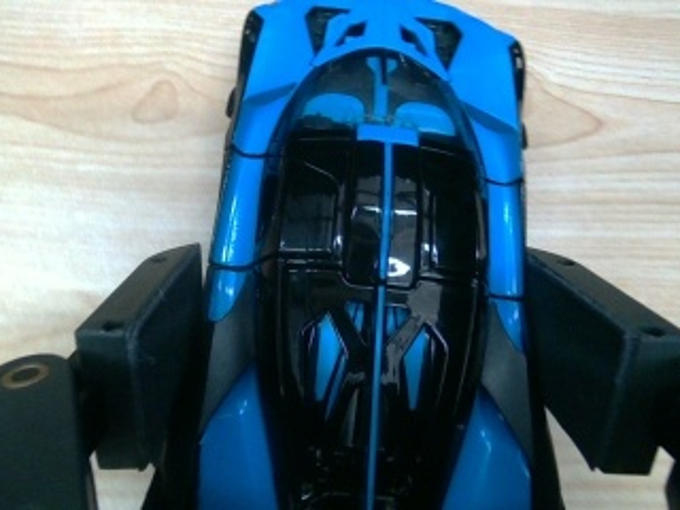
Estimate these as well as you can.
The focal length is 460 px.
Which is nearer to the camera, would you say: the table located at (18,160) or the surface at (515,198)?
Pretty sure it's the surface at (515,198).
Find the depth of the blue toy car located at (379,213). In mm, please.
The camera is 83 mm from the blue toy car located at (379,213).
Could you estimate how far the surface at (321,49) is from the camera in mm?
Roughly 92 mm.
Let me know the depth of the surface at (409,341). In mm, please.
78 mm from the camera.
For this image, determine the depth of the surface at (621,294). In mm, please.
Estimated at 74 mm.
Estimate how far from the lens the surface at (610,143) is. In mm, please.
Roughly 134 mm from the viewpoint.
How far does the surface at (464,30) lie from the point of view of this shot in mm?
Looks like 96 mm.
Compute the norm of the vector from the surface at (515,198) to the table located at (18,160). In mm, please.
Straight line: 121 mm.
